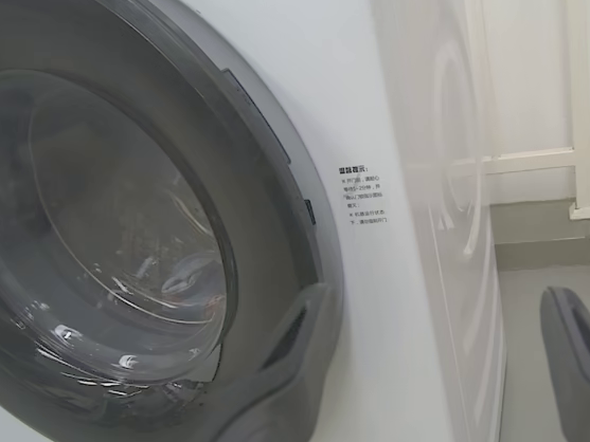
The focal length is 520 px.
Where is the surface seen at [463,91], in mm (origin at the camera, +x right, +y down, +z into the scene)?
(195, -153, 578)

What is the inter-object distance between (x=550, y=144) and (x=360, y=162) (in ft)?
2.896

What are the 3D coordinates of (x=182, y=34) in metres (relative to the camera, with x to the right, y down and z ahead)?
(-0.069, -0.117, 0.345)

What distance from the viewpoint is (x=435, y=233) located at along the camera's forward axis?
1.399 feet

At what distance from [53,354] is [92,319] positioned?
52mm

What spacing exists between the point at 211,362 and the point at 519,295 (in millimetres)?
689

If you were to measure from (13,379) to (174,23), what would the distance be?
0.422 metres

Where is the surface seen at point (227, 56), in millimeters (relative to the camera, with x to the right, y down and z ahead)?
(-44, -111, 366)

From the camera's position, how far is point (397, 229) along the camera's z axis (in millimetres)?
376

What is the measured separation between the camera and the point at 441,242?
1.439 ft

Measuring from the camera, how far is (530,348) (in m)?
0.817

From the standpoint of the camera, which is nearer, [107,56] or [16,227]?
[107,56]

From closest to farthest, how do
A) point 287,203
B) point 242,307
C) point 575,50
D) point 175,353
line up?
point 287,203 → point 242,307 → point 175,353 → point 575,50

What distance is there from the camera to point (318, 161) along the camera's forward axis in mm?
381

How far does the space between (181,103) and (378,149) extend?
0.132m

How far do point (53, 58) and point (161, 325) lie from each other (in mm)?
330

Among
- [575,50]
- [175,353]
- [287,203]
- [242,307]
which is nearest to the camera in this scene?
[287,203]

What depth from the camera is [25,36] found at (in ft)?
1.320

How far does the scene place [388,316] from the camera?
0.410 meters

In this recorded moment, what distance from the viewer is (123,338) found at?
0.604 meters

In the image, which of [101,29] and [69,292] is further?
[69,292]

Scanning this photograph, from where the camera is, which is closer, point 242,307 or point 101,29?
point 101,29

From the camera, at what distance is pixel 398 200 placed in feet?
1.201
